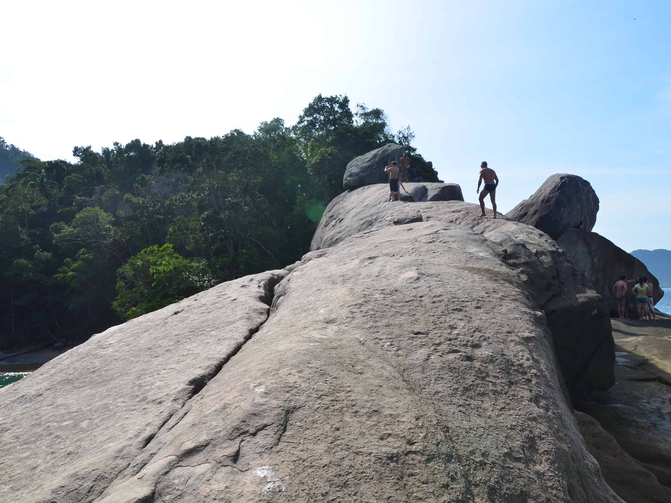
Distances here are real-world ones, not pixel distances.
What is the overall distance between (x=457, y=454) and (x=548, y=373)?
5.32ft

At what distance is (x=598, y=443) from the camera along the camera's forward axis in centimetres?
632

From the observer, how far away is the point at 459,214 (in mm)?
9929

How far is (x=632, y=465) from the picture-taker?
230 inches

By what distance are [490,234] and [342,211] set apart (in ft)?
28.4

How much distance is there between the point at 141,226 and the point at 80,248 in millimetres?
8122

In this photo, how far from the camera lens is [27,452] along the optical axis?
13.5ft

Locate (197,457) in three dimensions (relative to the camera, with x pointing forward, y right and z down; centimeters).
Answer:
(292, -85, 127)

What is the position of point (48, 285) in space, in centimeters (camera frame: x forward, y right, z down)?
(3746, -2270, 271)

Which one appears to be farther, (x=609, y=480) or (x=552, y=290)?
(x=552, y=290)

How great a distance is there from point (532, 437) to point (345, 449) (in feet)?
4.60

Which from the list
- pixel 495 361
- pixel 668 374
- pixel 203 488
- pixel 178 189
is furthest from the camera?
pixel 178 189

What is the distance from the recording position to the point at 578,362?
307 inches

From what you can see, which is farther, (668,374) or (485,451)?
(668,374)

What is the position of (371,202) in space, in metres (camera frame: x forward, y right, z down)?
(14.79, 1.13, -1.52)

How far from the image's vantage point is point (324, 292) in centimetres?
557

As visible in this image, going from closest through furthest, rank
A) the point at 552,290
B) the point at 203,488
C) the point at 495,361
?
the point at 203,488
the point at 495,361
the point at 552,290

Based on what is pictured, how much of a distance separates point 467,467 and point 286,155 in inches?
1257

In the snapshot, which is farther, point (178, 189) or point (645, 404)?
point (178, 189)

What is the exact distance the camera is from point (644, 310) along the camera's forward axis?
1523cm

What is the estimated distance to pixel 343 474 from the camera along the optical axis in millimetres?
2768

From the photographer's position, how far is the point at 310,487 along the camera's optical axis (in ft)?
8.74

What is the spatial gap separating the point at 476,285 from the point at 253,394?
2996mm
